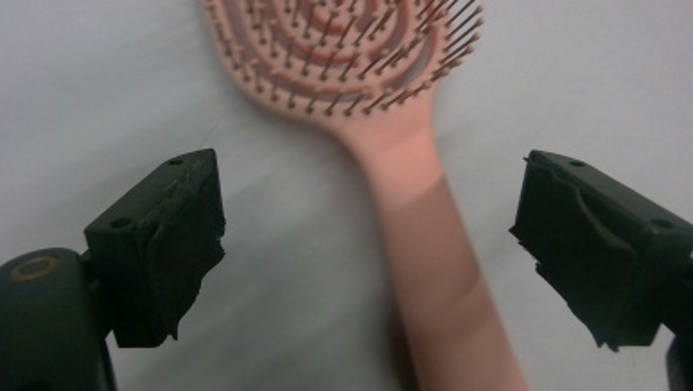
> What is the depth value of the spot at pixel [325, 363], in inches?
4.6 inches
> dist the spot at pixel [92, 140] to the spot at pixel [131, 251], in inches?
2.4 inches
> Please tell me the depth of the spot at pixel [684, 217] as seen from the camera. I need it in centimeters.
14.3 centimeters
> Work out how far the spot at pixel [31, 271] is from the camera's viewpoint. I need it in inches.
2.4 inches
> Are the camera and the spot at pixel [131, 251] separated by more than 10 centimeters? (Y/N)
N
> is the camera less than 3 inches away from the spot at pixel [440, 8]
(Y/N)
N
